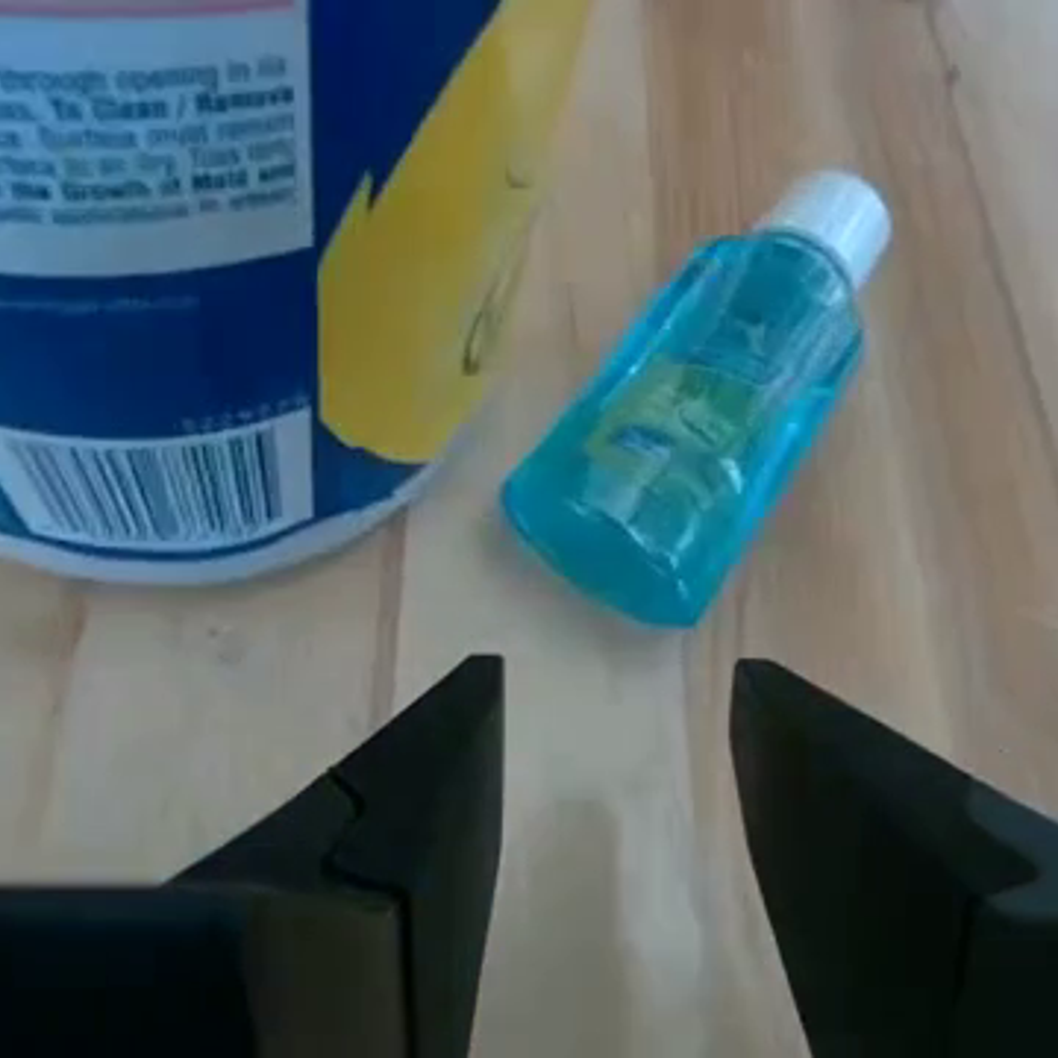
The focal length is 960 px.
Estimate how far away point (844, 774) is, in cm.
7.6
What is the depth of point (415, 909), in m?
0.062
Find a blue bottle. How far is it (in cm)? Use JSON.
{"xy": [692, 442], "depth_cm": 14.2}
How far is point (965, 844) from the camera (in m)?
0.064
